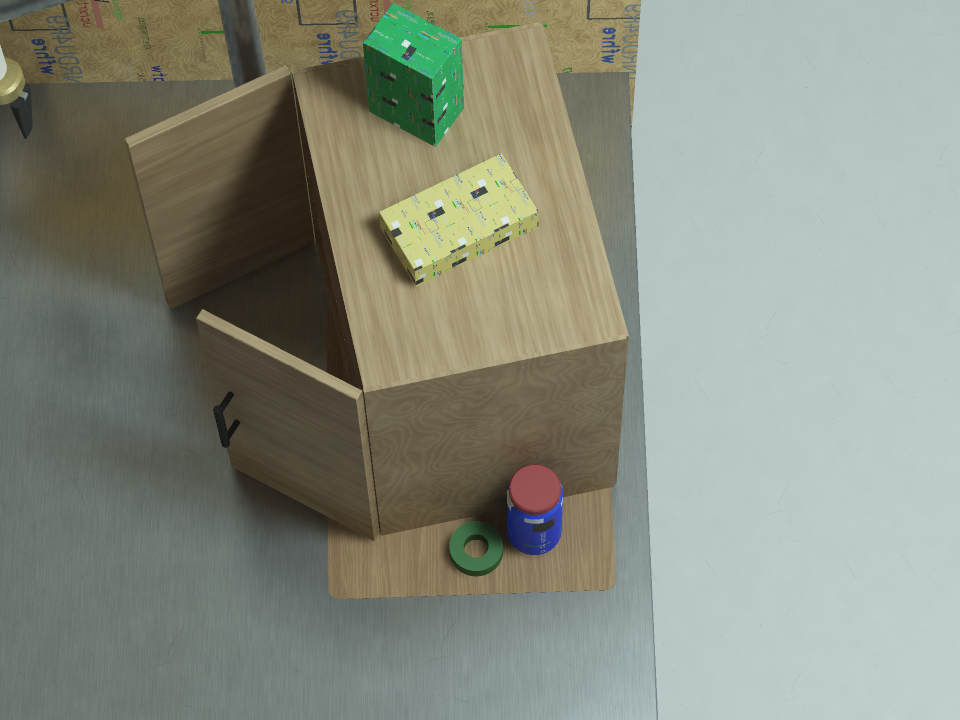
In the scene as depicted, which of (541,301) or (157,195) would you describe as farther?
(157,195)

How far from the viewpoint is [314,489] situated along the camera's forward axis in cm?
342.6

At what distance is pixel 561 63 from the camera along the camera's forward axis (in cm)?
375.7

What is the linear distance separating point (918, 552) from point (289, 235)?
1353mm

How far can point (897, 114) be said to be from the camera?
4786 millimetres

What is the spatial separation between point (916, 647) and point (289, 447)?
1.42m

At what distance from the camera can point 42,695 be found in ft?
11.13

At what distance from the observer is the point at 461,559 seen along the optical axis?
11.302ft

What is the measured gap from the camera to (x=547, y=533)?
3404 mm

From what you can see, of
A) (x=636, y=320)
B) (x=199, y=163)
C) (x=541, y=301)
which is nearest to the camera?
(x=541, y=301)

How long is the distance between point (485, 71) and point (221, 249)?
1.606 ft

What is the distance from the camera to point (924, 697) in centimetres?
431.8

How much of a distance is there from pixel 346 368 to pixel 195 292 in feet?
0.76

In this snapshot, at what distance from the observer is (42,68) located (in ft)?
12.30

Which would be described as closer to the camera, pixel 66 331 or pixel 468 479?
pixel 468 479

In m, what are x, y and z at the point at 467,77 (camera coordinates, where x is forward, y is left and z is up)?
(3.271, 0.015, 0.341)

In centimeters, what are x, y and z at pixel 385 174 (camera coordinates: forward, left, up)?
(321.4, 11.2, 22.0)
